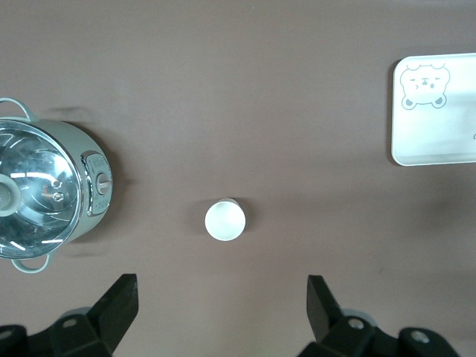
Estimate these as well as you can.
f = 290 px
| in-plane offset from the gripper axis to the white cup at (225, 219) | left by 18 millimetres, down by 43 millimetres |
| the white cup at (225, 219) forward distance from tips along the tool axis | 381 millimetres |
